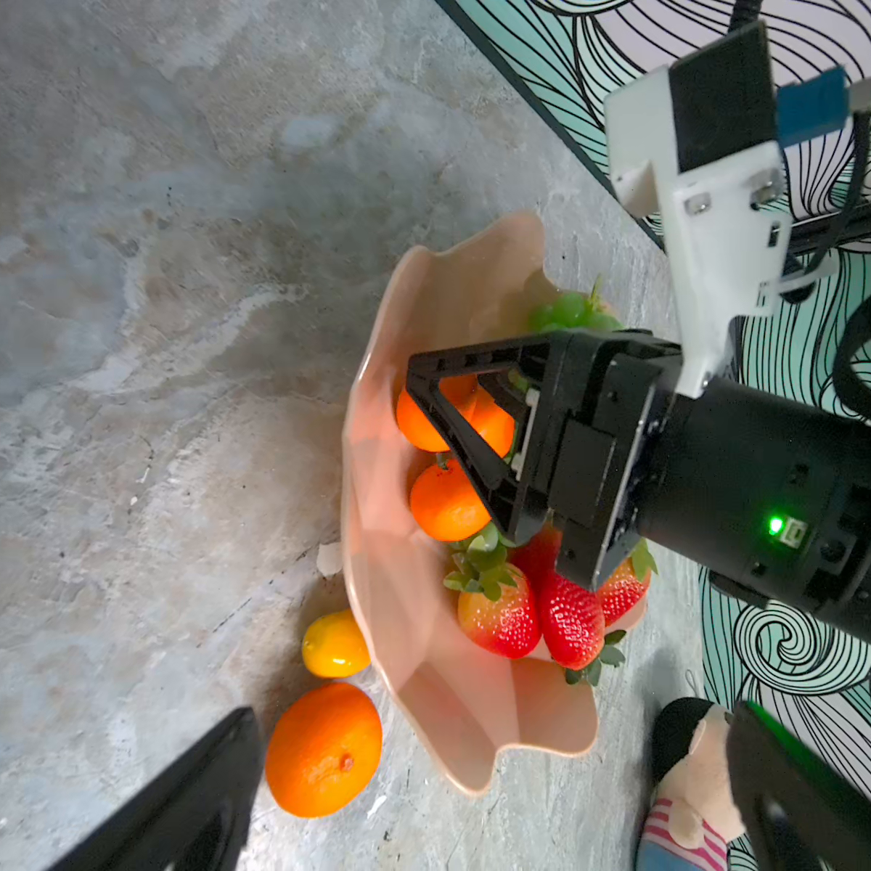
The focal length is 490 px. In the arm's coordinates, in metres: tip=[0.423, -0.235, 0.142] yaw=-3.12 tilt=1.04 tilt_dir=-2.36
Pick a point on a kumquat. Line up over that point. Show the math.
Kumquat: pixel (335, 643)
Going straight down, the gripper lands at: (201, 643)
Gap right in the image ≈ 0.044 m
Gap up in the image ≈ -0.005 m
Image right, in the arm's axes = (cos(yaw), sin(yaw)) = (cos(-3.12), sin(-3.12)) = (-1.000, -0.022)
Image up, in the arm's axes = (-sin(yaw), cos(yaw)) = (0.022, -1.000)
Move = gap right × image right + gap up × image up = 0.044 × (-1.000, -0.022) + (-0.005) × (0.022, -1.000) = (-0.044, 0.004) m
Target = tip + move = (0.423, -0.235) + (-0.044, 0.004) = (0.379, -0.231) m
Distance to move = √((-0.044)² + 0.004²) = 0.044 m
Lined up already (within 0.02 m)? 0.044 ≥ 0.02, so no
